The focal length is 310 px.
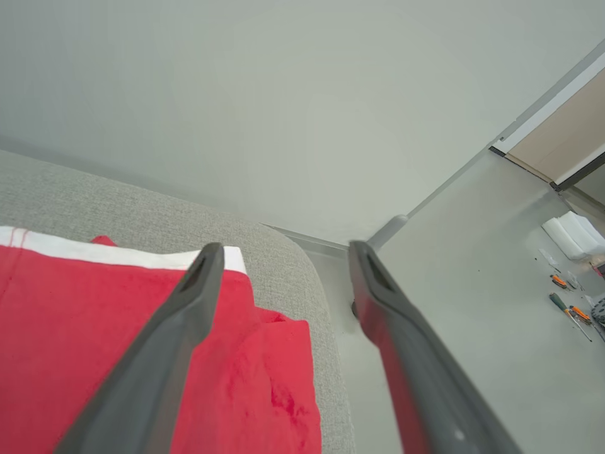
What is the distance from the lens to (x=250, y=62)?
478mm

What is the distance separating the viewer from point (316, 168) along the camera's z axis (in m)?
0.67

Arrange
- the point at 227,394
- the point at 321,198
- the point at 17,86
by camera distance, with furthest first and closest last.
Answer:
the point at 321,198
the point at 17,86
the point at 227,394

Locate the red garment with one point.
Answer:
(28,327)

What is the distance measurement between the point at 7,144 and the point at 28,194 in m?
0.41

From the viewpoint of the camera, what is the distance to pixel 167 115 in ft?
1.69

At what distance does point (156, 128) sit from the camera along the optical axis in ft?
1.74

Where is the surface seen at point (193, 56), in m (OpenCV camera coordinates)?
(-0.164, -0.257, 0.454)

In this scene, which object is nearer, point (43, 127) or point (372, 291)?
point (372, 291)

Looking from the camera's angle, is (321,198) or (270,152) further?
(321,198)

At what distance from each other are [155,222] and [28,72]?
375 millimetres

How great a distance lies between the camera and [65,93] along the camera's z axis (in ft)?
1.49

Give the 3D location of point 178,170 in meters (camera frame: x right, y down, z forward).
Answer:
(-0.245, -0.112, 0.603)

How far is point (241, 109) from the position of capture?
1.752 feet

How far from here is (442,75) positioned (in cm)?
55.9

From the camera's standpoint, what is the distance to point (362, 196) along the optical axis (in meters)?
0.76

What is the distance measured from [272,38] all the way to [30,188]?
1.250 ft

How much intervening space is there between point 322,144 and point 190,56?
0.29 meters
